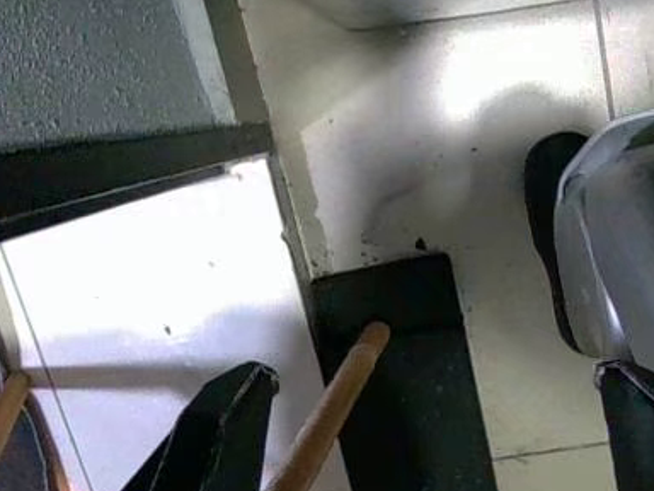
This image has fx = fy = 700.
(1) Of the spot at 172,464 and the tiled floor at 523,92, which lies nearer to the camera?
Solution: the spot at 172,464
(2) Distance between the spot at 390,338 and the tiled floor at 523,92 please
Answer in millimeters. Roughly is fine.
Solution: 248 millimeters
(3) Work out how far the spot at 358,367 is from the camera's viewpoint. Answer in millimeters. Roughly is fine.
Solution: 569 millimeters
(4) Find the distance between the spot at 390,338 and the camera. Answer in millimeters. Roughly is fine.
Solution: 644 millimeters
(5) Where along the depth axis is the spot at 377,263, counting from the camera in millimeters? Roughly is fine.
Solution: 641 millimeters
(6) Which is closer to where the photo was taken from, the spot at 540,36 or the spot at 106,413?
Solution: the spot at 540,36
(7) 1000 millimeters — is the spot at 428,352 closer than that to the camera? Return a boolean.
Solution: true
